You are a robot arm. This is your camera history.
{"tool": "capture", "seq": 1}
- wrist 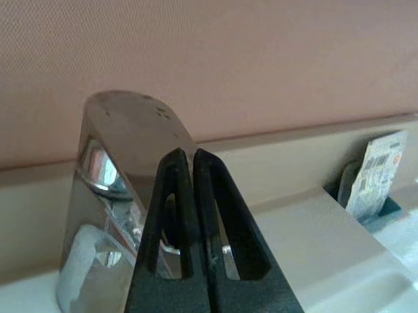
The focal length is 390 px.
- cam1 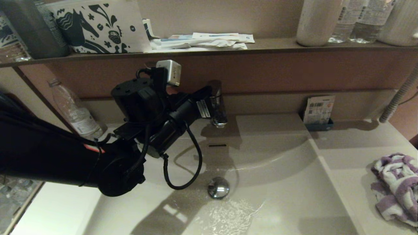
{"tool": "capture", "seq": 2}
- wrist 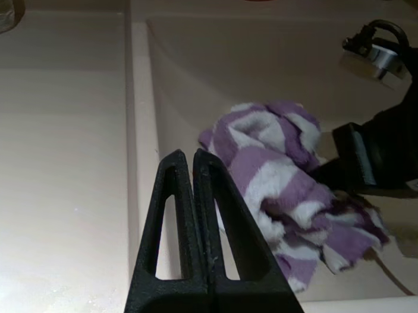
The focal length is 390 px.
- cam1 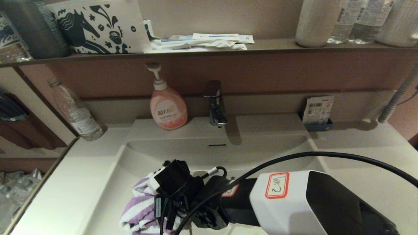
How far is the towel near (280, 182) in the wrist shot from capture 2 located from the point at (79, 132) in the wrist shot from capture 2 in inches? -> My estimate is 8 inches.
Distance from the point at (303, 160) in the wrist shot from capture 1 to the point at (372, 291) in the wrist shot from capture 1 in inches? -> Roughly 5 inches.
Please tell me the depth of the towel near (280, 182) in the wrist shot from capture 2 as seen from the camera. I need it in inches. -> Roughly 11 inches from the viewpoint.
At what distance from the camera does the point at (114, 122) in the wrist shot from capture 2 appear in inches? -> Looks like 15 inches.
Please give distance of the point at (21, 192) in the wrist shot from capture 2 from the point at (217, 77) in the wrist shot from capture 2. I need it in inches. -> Close to 10 inches.
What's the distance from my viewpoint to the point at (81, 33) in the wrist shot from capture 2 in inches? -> It's roughly 19 inches from the lens.
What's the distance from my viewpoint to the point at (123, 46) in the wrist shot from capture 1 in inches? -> Roughly 8 inches.
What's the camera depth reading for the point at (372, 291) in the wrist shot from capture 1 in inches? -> 14 inches or so.
